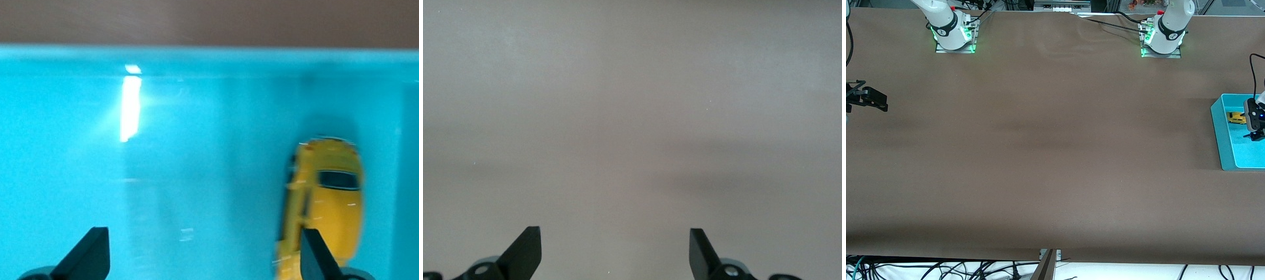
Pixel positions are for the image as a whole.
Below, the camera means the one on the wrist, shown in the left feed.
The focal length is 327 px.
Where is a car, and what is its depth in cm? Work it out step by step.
Location: (325, 210)
Edges: (284, 210), (362, 223)
Size in the image = sqrt((362 - 284)^2 + (223 - 210)^2) = 79 px
Physical size: about 4.7 cm
Distance from the camera = focal length * physical size / size in the image = 327 * 4.7 / 79 = 19.5 cm
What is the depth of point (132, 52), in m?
0.208
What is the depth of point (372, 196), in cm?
22.7
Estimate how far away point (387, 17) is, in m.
0.218
